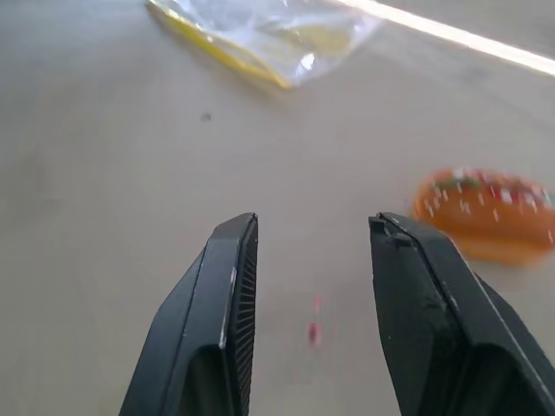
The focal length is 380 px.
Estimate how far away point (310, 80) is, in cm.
31.5
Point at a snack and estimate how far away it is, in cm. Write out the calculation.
Pixel: (491, 214)
Edge pixels: (485, 261), (496, 172)
Span in the image = √((496 - 485)² + (261 - 172)²) = 90 px
Physical span ≈ 4.9 cm
Distance from the camera = focal length · physical span / span in the image = 380 · 4.9 / 90 = 20.7 cm
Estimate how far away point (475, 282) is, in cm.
6.5
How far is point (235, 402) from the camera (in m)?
0.063
